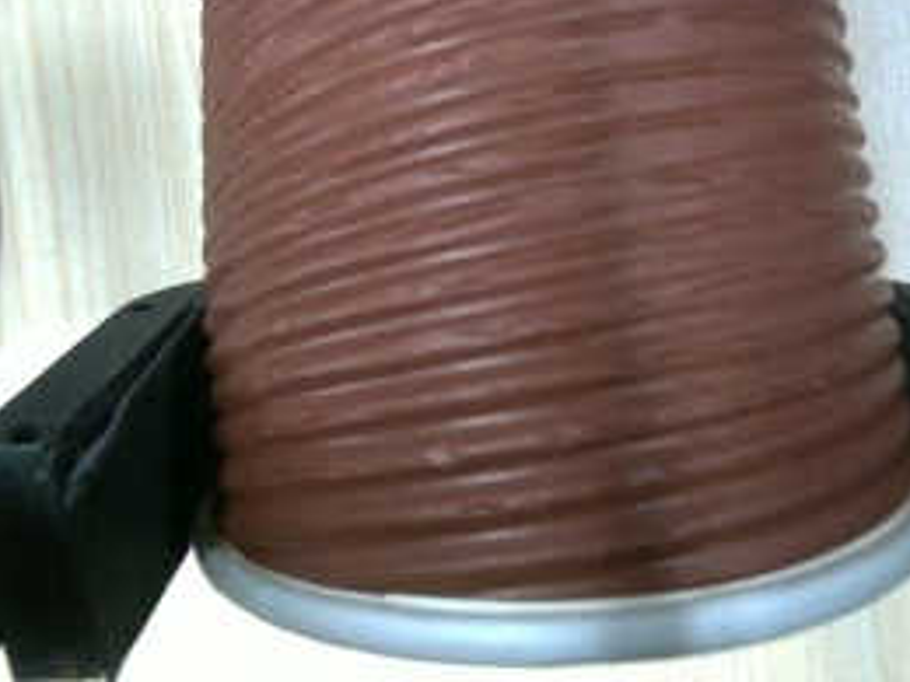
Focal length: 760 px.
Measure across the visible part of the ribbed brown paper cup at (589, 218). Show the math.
Real size ≈ 6.6 cm
Edges: (208, 218), (873, 218)
Apparent size = 873 - 208 = 665 px
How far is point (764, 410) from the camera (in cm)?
6.3
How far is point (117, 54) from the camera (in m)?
0.208
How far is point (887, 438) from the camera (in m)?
0.071
